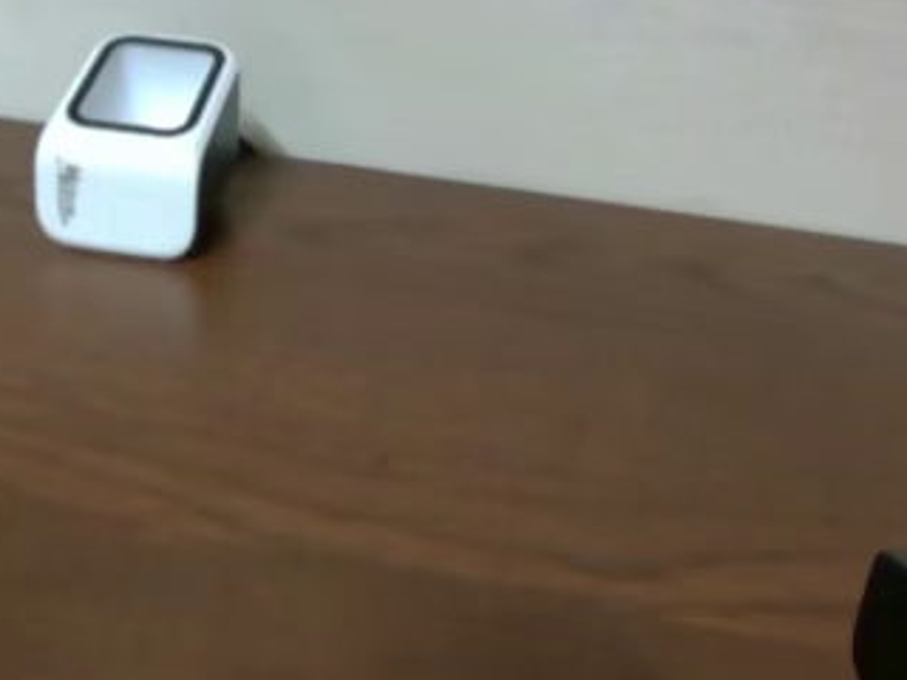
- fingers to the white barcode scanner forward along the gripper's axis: 383 millimetres
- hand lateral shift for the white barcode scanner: left 123 millimetres
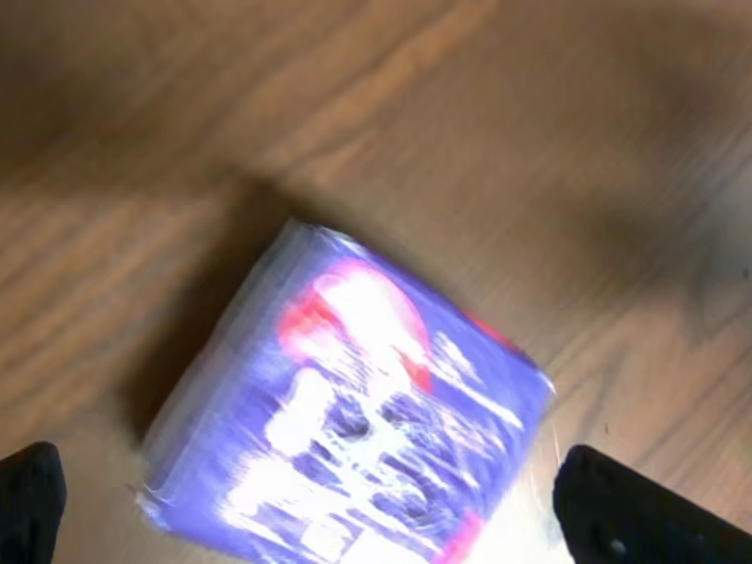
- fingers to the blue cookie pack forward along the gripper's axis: 72 millimetres
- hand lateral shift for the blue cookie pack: right 13 millimetres
